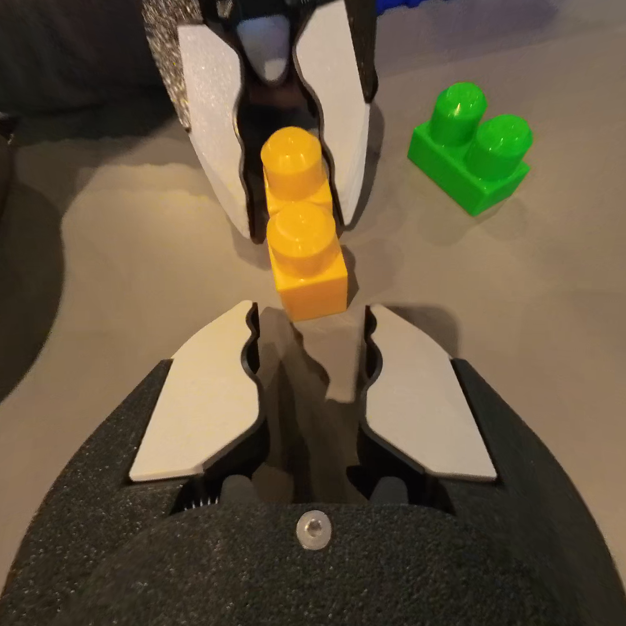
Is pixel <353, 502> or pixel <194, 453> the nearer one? Closer: pixel <194, 453>
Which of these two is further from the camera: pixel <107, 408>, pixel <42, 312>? Pixel <42, 312> is further away.
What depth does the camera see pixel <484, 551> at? Somewhere near 44 mm.
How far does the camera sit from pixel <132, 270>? The depth is 182 mm.
